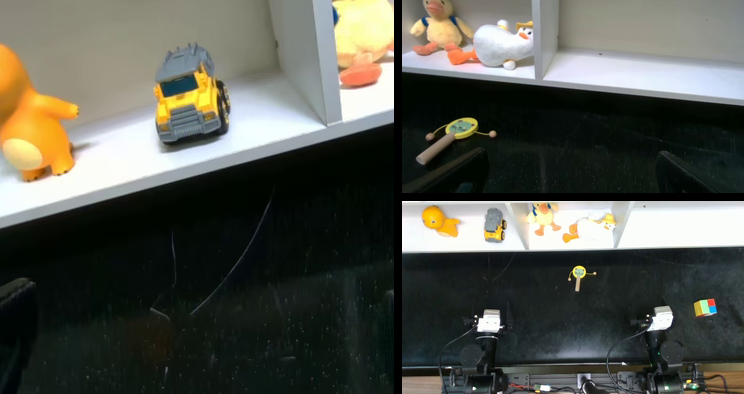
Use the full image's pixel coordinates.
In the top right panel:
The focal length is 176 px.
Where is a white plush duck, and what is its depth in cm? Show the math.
Position in the image: (503, 45)
Edges: (490, 66), (491, 25)
Apparent span = √((491 − 490)² + (66 − 25)²) = 41 px
Physical span ≈ 7.6 cm
Depth = focal length × physical span ÷ apparent span = 176 × 7.6 ÷ 41 = 32.6 cm
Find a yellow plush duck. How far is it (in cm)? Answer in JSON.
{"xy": [437, 28], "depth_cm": 37.6}
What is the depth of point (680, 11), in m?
0.40
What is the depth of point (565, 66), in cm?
36.6
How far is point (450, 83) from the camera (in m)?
0.46
